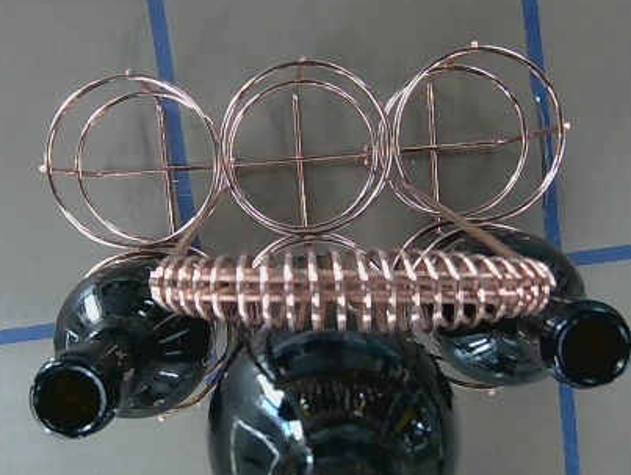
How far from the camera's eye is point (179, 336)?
0.308 metres

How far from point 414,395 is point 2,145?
1.231 feet

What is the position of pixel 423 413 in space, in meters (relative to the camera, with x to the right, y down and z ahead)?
(0.029, 0.047, 0.192)

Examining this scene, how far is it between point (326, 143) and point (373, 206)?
5.1cm

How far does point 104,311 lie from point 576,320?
189 mm

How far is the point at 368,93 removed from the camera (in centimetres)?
45.6

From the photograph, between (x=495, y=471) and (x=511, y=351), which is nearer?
(x=511, y=351)

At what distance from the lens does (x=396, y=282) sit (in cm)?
15.7

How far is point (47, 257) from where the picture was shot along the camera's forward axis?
477 millimetres

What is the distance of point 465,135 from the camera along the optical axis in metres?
0.479

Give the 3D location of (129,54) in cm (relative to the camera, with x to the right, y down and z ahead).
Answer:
(-12.0, -11.7, 46.9)

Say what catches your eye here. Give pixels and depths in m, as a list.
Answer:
- coil-wrapped handle (354, 286): 0.157 m
- held bottle (331, 422): 0.177 m

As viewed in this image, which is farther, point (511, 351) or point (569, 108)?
point (569, 108)

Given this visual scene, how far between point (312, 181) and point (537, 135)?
0.147 metres

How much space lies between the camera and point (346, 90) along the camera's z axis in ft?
1.556

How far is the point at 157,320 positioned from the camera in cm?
29.9

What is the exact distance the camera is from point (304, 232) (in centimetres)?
47.0
